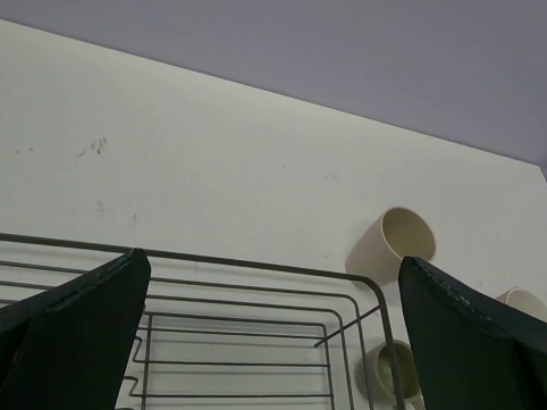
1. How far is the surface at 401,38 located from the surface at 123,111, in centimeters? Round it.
40 centimeters
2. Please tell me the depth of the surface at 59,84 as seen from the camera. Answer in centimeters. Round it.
56 centimeters
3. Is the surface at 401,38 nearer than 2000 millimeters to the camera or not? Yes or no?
yes
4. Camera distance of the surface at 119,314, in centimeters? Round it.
13 centimeters
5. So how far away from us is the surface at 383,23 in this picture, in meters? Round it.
0.61 meters
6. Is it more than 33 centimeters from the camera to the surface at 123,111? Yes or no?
yes
